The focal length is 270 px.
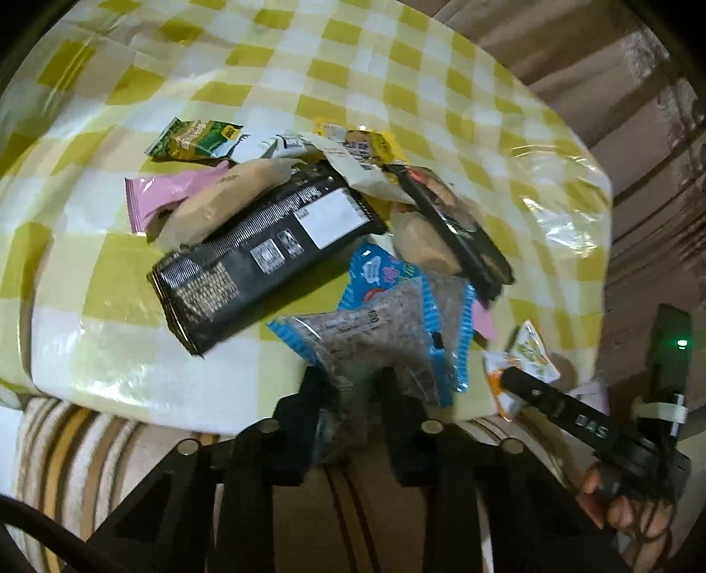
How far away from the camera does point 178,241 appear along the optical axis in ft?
0.377

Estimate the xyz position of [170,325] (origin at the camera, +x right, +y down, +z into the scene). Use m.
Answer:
(-0.088, 0.011, 0.114)

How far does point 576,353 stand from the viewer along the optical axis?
27.6 centimetres

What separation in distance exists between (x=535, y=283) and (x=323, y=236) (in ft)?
0.899

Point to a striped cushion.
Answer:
[88,445]

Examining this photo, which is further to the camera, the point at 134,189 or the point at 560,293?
the point at 560,293

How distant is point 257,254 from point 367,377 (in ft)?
0.261

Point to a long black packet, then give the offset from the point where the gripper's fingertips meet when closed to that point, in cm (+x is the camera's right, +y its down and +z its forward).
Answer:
(265, 247), offset (-4.2, -6.3, 0.2)

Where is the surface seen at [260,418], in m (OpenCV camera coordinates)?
(-0.045, 0.059, 0.125)

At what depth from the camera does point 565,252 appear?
322mm

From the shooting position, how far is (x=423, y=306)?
0.137 m

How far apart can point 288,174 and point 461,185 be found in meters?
0.229

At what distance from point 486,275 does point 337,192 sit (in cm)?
11.3

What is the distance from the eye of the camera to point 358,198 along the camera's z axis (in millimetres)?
152

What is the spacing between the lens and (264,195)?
13.7 cm

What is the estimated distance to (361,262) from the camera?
158 mm

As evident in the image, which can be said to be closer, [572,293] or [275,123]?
[275,123]

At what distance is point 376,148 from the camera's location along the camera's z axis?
0.219 metres

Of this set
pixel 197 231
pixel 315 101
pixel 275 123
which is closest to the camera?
pixel 197 231
